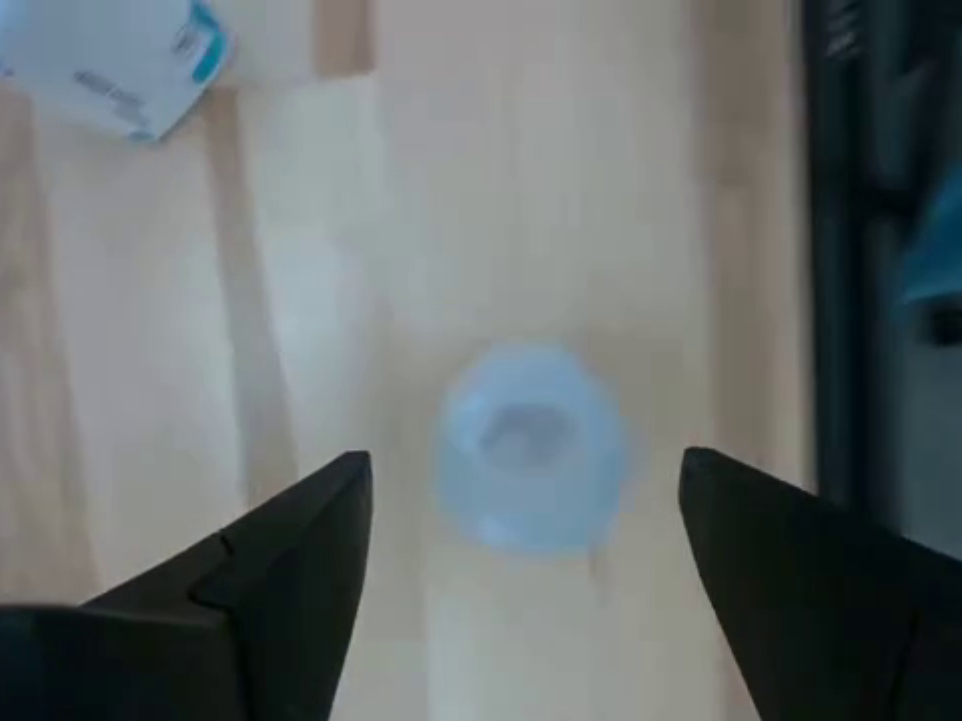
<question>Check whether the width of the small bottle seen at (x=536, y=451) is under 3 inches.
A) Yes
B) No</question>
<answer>A)</answer>
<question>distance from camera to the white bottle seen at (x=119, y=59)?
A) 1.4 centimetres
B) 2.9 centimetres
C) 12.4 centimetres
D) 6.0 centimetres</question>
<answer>C)</answer>
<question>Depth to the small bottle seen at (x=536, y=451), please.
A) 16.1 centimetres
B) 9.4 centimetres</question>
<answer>A)</answer>
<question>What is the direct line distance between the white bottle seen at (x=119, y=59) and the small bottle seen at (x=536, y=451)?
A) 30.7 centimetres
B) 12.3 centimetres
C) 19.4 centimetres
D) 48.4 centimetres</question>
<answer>B)</answer>
